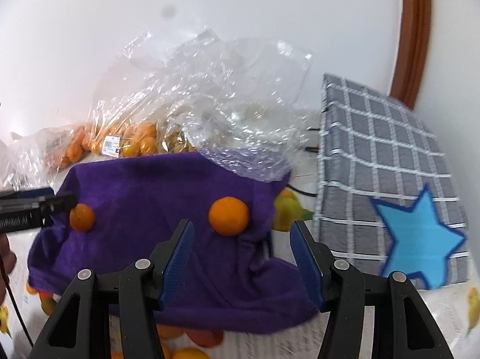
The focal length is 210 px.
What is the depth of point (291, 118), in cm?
25.3
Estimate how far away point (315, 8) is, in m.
0.289
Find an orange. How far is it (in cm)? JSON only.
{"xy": [229, 213], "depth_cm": 20.8}
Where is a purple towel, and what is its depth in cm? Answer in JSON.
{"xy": [139, 199], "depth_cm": 26.6}
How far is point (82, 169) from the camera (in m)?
0.279
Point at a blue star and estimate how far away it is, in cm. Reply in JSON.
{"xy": [409, 234], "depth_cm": 17.7}
